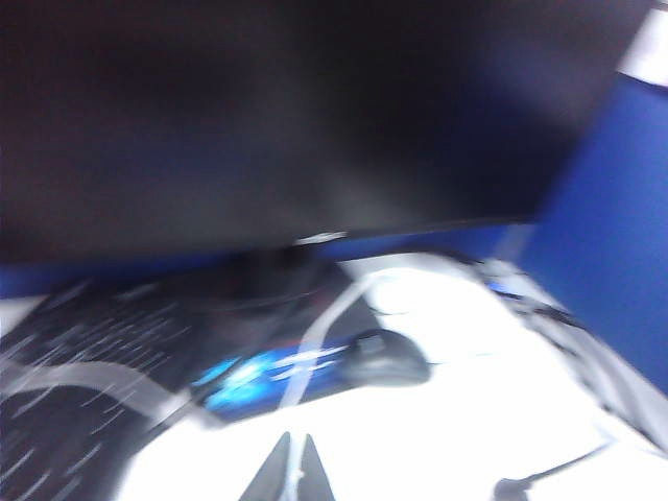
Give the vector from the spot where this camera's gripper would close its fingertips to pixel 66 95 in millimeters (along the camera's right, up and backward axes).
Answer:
(-154, 130, -187)

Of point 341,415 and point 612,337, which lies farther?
point 612,337

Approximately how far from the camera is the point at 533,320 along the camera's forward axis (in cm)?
74.4

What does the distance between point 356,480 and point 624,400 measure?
438 mm

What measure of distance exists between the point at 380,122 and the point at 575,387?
38.9 centimetres

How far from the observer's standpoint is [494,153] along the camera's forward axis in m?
0.483

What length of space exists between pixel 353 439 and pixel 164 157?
294mm

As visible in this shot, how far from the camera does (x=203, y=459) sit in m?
0.389

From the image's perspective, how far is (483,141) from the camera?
46.5 cm

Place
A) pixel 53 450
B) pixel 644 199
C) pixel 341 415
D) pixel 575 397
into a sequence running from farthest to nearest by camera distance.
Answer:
pixel 644 199 > pixel 575 397 > pixel 341 415 > pixel 53 450

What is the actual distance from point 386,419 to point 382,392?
3.2 centimetres

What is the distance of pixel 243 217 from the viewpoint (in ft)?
1.298

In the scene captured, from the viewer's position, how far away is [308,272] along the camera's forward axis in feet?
1.826

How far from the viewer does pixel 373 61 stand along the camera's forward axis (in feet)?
1.170

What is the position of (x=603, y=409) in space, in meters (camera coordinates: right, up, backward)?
(0.291, -0.176, -0.532)

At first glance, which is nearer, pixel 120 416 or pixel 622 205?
pixel 120 416

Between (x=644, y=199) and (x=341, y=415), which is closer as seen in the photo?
(x=341, y=415)

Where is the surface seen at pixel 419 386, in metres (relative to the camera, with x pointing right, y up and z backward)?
(0.081, -0.144, -0.507)

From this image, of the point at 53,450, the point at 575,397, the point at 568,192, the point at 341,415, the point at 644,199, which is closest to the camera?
the point at 53,450

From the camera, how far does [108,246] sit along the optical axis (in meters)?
0.359

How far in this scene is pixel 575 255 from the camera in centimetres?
78.7

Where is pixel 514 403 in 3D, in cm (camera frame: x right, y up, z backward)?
(18.4, -16.3, -51.1)

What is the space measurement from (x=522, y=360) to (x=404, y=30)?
1.332ft

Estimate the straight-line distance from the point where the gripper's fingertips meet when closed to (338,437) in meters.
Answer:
0.364

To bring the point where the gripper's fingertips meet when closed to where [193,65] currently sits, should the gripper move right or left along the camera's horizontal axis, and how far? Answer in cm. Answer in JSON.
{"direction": "left", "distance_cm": 8.6}

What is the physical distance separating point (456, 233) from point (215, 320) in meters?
0.436

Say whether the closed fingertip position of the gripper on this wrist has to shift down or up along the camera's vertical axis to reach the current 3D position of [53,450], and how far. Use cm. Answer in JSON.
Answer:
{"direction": "down", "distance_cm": 10.4}
